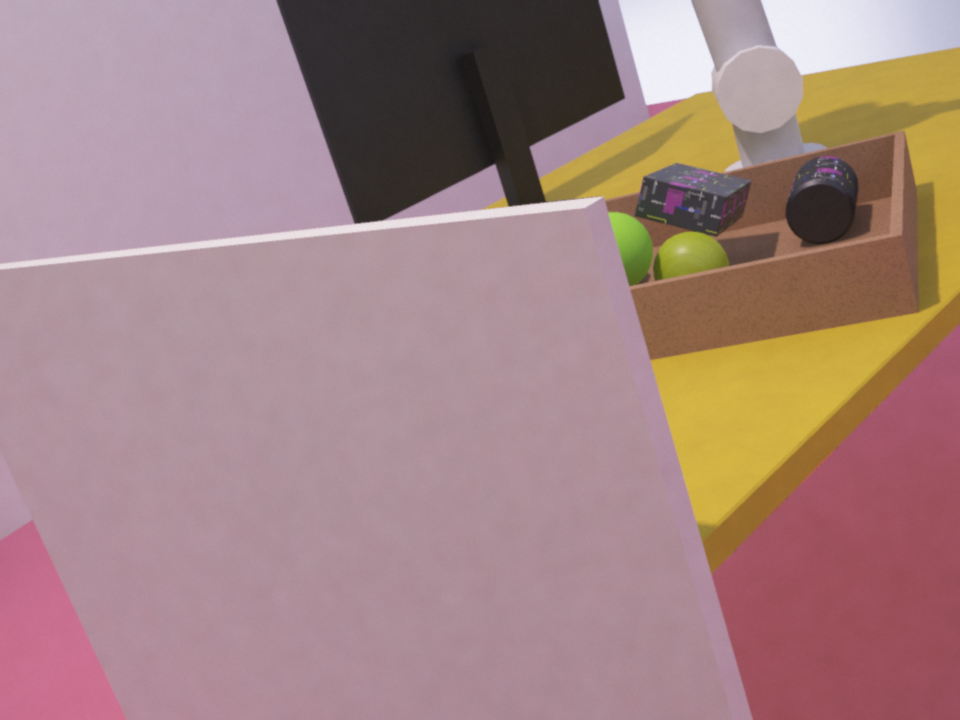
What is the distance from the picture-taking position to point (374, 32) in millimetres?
1704

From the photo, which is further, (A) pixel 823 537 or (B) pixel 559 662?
(A) pixel 823 537

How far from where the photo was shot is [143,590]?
4.856ft

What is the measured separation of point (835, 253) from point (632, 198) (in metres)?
0.474

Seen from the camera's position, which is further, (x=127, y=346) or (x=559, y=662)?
(x=127, y=346)

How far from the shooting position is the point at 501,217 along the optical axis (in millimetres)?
820

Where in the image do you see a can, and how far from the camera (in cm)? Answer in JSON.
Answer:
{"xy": [822, 200], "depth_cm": 137.2}

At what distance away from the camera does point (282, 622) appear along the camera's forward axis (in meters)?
1.279

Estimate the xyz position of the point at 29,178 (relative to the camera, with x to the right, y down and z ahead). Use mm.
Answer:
(-1289, -519, 3604)

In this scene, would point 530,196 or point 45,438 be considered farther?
point 530,196

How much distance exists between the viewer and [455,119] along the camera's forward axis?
1.808 metres

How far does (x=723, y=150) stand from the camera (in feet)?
6.611

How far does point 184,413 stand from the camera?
1.223 meters

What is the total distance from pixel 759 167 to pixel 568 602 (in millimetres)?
752

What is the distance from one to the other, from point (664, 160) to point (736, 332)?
941 mm

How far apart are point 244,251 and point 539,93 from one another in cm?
99.1

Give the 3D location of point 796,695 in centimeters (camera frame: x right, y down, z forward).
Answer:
(44.9, 47.6, 178.5)

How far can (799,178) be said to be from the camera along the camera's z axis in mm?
1415

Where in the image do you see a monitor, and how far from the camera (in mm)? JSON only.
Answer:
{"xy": [447, 90], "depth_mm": 1797}
